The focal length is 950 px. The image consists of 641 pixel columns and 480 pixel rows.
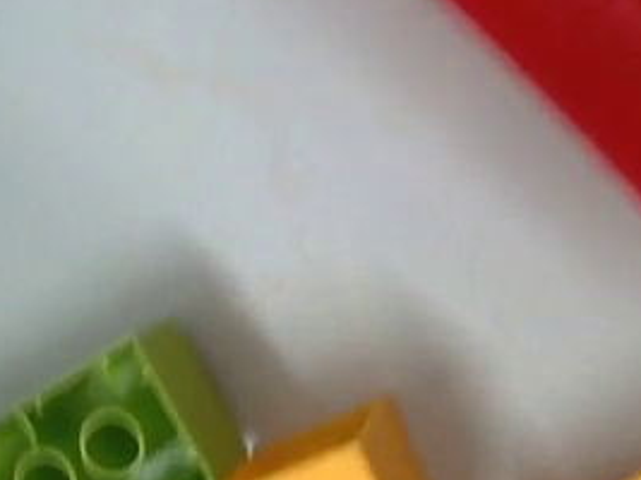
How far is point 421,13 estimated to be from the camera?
182mm

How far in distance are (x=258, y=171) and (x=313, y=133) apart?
0.014m

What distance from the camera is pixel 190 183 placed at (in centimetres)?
19.6

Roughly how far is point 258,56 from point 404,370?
6.9cm

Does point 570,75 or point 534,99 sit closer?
point 570,75

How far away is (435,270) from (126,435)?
6.7 centimetres

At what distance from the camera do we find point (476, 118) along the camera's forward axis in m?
0.182

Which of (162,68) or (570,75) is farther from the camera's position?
(162,68)

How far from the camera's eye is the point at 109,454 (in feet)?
0.604

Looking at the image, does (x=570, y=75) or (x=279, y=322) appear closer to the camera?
(x=570, y=75)

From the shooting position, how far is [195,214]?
0.644 feet

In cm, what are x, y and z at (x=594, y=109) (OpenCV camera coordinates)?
(4.2, -2.0, 14.3)

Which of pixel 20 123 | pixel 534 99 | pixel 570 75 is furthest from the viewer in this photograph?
pixel 20 123

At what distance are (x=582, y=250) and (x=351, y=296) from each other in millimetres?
46

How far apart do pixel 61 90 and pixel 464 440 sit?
0.110 meters

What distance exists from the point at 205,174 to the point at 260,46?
2.8 centimetres

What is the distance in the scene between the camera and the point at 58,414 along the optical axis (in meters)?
0.185

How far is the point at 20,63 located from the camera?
202 mm

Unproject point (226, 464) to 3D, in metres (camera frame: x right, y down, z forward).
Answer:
(-0.017, 0.042, 0.183)

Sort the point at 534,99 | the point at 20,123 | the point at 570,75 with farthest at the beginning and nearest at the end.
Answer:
the point at 20,123 > the point at 534,99 > the point at 570,75

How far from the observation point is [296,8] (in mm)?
188

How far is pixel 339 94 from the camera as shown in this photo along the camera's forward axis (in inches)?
7.37

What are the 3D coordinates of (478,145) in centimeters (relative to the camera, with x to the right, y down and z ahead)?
(3.1, -1.9, 18.2)
